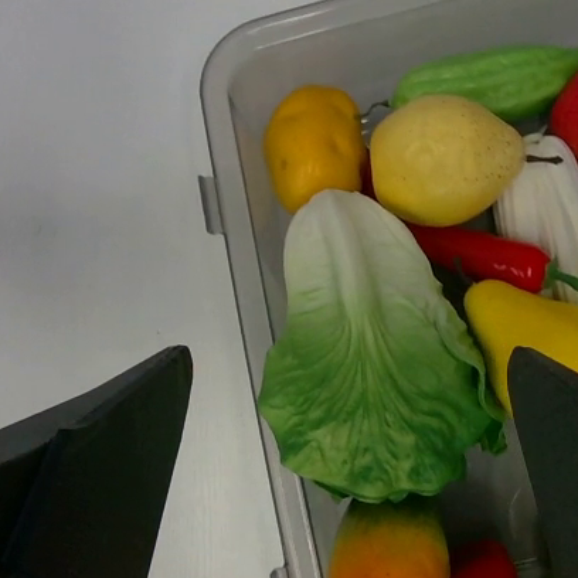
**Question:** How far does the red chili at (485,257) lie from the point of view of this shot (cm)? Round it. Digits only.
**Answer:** 32

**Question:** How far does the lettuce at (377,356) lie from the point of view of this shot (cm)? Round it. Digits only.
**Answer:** 28

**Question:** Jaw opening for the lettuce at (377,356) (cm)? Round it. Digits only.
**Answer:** 11

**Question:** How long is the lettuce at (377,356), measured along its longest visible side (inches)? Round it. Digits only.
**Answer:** 6

